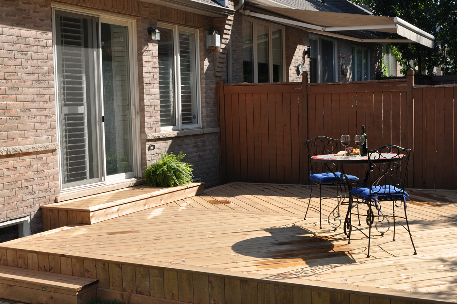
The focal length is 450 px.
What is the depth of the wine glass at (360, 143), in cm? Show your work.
Endpoints: (359, 135), (360, 152)
True span ≈ 19.9 cm
Apparent span = √((360 − 359)² + (152 − 135)²) = 17 px
Depth = focal length × true span / apparent span = 450 × 19.9 / 17 = 526.8 cm
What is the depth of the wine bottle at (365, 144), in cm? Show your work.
Endpoints: (364, 125), (364, 155)
True span ≈ 34.3 cm
Apparent span = 155 − 125 = 30 px
Depth = focal length × true span / apparent span = 450 × 34.3 / 30 = 514.5 cm
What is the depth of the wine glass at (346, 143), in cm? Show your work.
Endpoints: (344, 135), (345, 153)
True span ≈ 21.5 cm
Apparent span = √((345 − 344)² + (153 − 135)²) = 18 px
Depth = focal length × true span / apparent span = 450 × 21.5 / 18 = 537.5 cm
